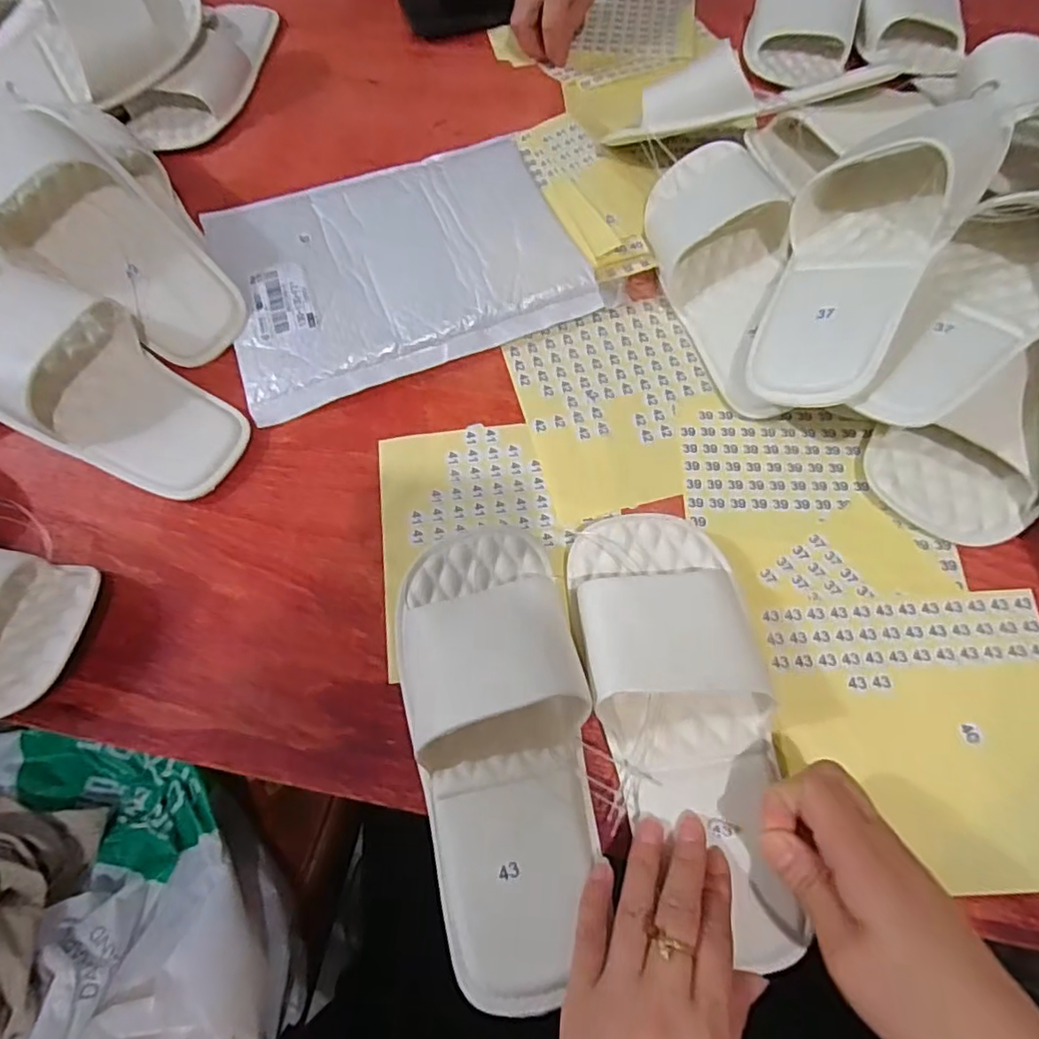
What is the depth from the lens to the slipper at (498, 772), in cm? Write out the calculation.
Edge pixels: (466, 532), (555, 1011)
True size across the view ≈ 25.8 cm
Size in the image = √((555 - 466)² + (1011 - 532)²) = 487 px
Focal length ≈ 610 px
Distance from the camera = focal length × true size / size in the image = 610 × 25.8 / 487 = 32.3 cm
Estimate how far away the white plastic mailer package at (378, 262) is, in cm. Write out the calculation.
Edge pixels: (235, 355), (589, 262)
True size across the view ≈ 29.4 cm
Size in the image = √((589 - 235)² + (355 - 262)²) = 366 px
Distance from the camera = focal length × true size / size in the image = 610 × 29.4 / 366 = 49.0 cm
